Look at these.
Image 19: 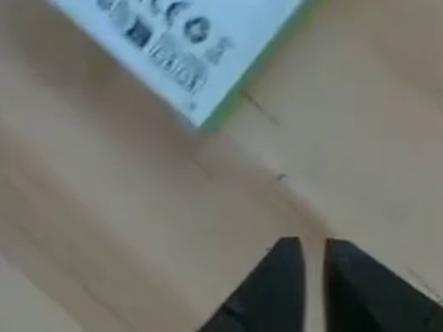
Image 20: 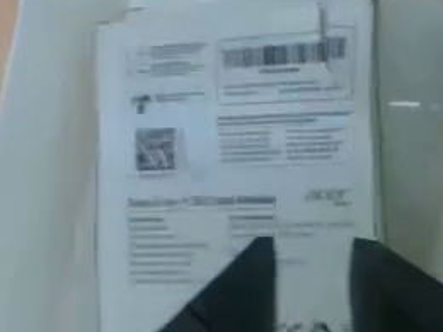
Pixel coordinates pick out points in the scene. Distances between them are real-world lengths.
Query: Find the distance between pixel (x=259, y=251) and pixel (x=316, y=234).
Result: 5.6 cm
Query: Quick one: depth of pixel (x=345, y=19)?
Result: 15.8 cm
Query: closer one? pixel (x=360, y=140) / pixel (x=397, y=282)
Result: Pixel (x=397, y=282)
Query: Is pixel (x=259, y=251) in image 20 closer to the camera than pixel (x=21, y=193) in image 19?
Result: Yes
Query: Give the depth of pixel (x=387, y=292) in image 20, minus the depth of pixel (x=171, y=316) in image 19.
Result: -8.1 cm
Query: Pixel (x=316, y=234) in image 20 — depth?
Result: 15.0 cm
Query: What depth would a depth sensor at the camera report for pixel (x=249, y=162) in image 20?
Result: 15.5 cm
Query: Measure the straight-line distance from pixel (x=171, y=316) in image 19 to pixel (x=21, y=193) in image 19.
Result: 5.9 cm
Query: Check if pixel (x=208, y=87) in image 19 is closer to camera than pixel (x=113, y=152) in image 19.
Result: Yes
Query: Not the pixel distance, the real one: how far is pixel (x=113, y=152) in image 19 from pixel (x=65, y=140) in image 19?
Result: 1.6 cm
